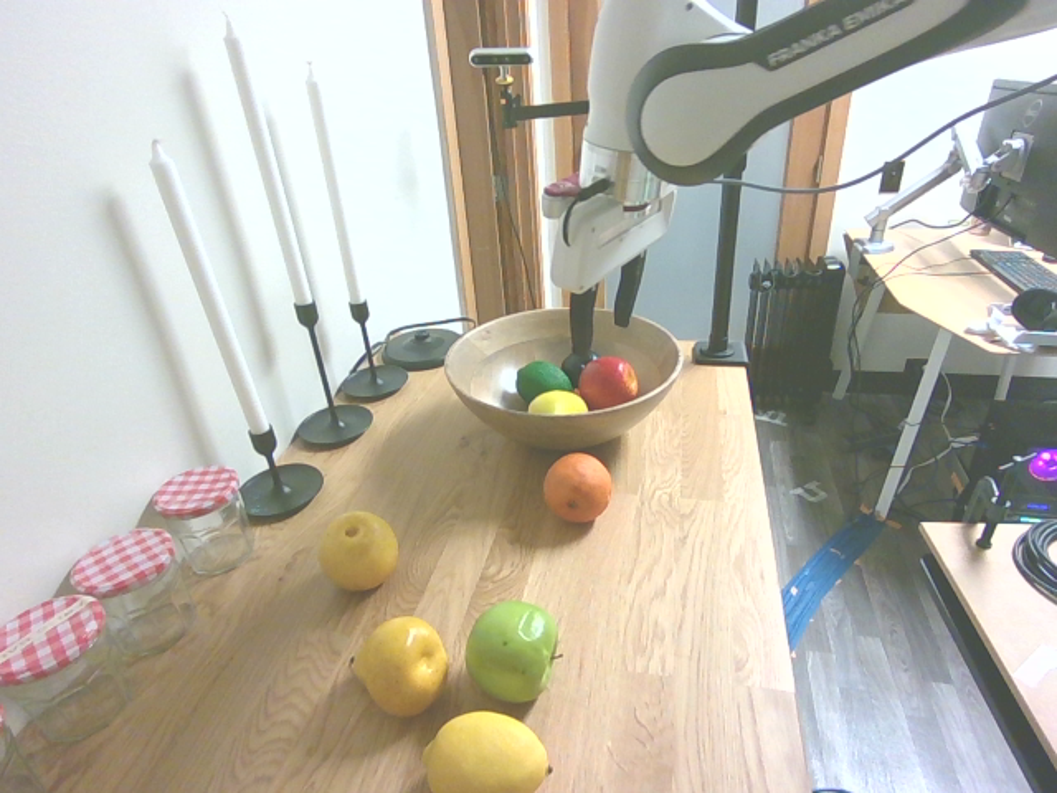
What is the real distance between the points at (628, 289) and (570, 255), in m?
0.166
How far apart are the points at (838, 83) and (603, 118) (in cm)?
21.8
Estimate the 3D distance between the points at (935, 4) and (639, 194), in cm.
27.1
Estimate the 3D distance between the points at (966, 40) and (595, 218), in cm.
29.5
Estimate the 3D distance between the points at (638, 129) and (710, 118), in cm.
5.5
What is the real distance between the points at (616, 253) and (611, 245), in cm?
1.8
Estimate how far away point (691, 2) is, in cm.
53.3
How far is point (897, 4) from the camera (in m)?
0.397
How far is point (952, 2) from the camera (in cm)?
38.8
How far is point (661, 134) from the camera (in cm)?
48.1
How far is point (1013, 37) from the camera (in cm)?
41.8
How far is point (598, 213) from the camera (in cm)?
60.5
